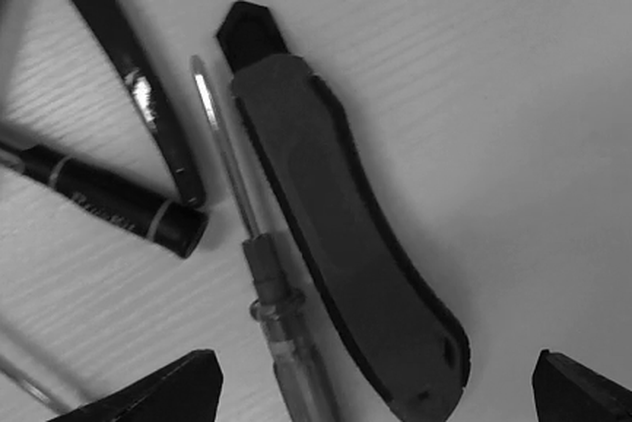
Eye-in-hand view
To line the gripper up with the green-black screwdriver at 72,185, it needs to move 0.10 meters to the left.
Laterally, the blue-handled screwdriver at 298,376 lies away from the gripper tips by 0.03 meters to the left.
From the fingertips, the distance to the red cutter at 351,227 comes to 0.06 meters.
